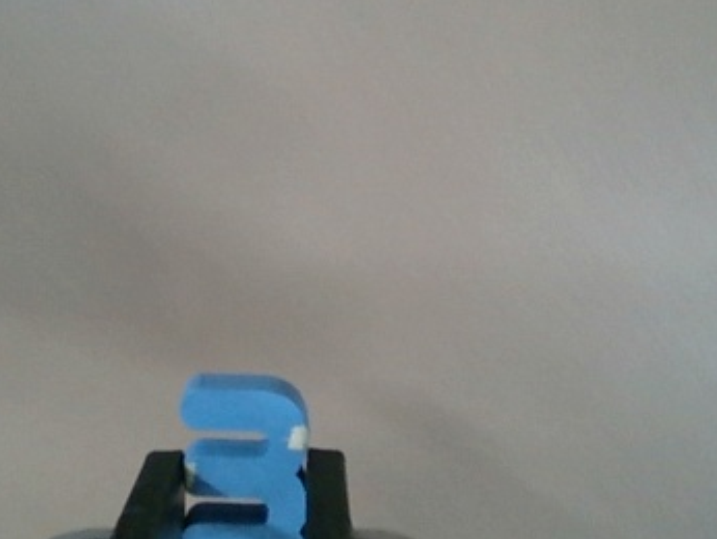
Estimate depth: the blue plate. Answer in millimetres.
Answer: No blue plate visible
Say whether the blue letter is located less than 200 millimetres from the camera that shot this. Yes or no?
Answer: Yes
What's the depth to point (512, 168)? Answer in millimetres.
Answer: 218
